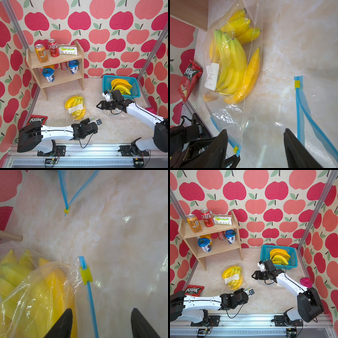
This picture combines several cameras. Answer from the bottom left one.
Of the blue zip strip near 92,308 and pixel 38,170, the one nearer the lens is the blue zip strip near 92,308.
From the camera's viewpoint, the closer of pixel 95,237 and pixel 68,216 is pixel 95,237.
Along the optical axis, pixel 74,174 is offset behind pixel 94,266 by 83 millimeters.
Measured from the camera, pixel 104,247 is 188 millimeters away.
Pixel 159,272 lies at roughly 127 millimeters from the camera.
